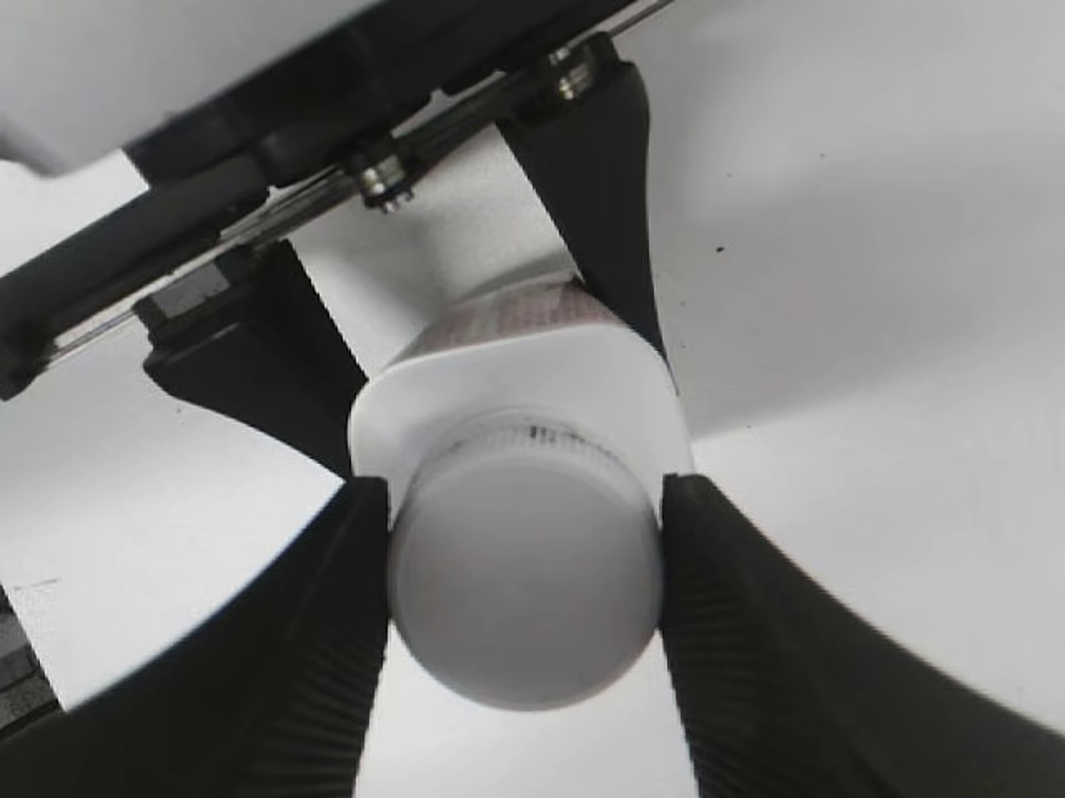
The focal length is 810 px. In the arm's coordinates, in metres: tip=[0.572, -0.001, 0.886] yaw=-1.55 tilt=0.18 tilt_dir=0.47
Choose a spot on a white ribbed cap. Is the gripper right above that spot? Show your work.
White ribbed cap: at (521, 574)
Spot straight below the gripper: (528, 539)
Gap right in the picture ≈ 0.001 m
Gap up in the picture ≈ 0.005 m, ignoring height (the point only appears below the landing spot because of the viewpoint)
Picture right, in the arm's axes = (cos(yaw), sin(yaw)) = (cos(-1.55), sin(-1.55)) = (0.021, -1.000)
Picture up, in the arm's axes = (-sin(yaw), cos(yaw)) = (1.000, 0.021)
Move = gap right × picture right + gap up × picture up = 0.001 × (0.021, -1.000) + 0.005 × (1.000, 0.021) = (0.005, -0.001) m
Target = tip + move = (0.572, -0.001) + (0.005, -0.001) = (0.577, -0.002) m
Distance to move = √(0.005² + (-0.001)²) = 0.005 m
Lined up (within 0.02 m)? 0.005 < 0.02, so yes
